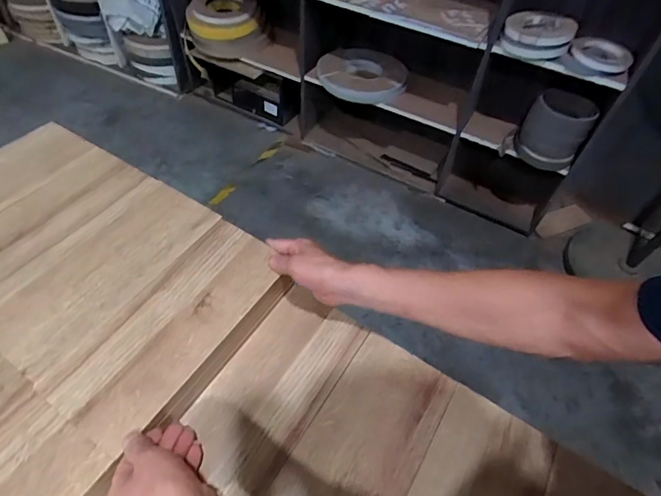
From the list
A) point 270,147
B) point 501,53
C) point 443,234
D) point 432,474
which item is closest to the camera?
point 432,474

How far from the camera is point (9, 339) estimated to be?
0.471 m

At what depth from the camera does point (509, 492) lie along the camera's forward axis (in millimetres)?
466

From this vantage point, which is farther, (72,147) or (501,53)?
(501,53)

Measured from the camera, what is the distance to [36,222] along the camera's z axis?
58.2cm

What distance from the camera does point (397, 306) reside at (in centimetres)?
46.9

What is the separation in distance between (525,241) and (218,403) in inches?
69.74

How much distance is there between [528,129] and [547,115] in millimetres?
79

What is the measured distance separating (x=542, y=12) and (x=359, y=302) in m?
1.402

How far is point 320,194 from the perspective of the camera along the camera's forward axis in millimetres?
2022

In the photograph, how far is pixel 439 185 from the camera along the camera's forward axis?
204.3cm

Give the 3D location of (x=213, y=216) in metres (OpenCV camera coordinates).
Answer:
(-0.173, -0.047, 0.598)

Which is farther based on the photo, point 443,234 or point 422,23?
point 443,234

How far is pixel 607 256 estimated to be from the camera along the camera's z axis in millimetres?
1846

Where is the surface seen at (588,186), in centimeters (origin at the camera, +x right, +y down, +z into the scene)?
(129.1, -30.6, 202.5)

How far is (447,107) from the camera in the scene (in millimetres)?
1893

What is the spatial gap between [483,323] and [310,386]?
232 mm

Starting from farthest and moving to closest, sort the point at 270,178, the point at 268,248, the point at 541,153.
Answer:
the point at 270,178
the point at 541,153
the point at 268,248

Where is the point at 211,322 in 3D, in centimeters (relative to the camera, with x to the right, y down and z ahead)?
(-14.8, 9.2, 50.1)

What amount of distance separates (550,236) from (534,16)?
97.5cm

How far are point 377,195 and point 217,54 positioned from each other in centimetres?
131.9

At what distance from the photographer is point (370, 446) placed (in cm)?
48.3

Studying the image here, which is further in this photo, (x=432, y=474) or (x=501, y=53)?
(x=501, y=53)
